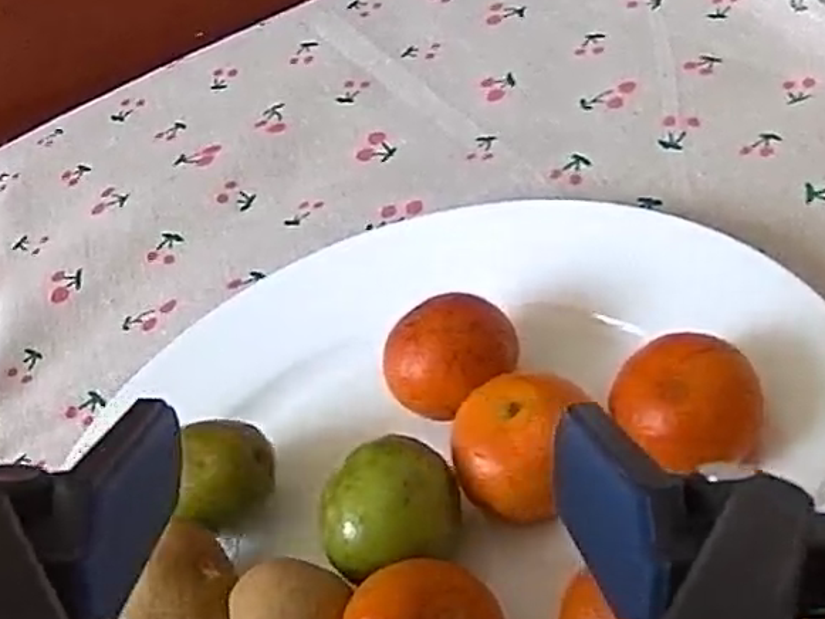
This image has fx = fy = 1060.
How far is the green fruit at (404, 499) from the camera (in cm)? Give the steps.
Real span ≈ 3.0 cm
Opposite edges: (318, 523), (456, 486)
Span in pixels = √((456 - 318)² + (523 - 486)²) = 143 px
Depth = focal length × real span / span in pixels = 1060 × 3.0 / 143 = 22.2 cm
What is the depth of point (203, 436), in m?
0.236
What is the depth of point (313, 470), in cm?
24.9
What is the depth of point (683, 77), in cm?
32.2
